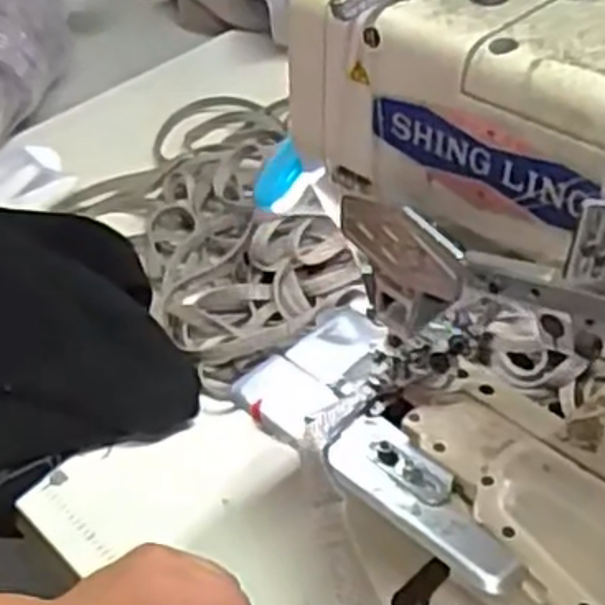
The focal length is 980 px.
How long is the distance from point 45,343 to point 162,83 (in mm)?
401

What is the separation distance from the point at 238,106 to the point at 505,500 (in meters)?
0.522

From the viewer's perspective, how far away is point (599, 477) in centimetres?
47.3

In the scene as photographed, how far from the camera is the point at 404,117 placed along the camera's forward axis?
36.6 centimetres

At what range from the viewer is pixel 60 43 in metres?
0.909

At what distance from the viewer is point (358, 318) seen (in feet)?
1.825

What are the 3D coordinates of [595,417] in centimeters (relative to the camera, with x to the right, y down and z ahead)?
(14.2, 5.6, 50.2)

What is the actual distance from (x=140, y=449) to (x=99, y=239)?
6.54 inches

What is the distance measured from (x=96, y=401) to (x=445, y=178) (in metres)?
0.338

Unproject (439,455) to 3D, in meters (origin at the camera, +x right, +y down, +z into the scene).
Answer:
(0.064, 0.074, 0.482)

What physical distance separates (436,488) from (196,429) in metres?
0.218

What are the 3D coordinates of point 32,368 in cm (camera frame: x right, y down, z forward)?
(-17.9, 4.4, 63.0)

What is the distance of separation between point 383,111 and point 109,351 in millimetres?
328

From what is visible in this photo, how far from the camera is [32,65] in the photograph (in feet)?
2.821

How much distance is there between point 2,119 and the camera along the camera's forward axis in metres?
0.806

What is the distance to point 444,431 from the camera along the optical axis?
49.3cm

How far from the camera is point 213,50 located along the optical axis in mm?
996

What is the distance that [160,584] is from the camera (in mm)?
493
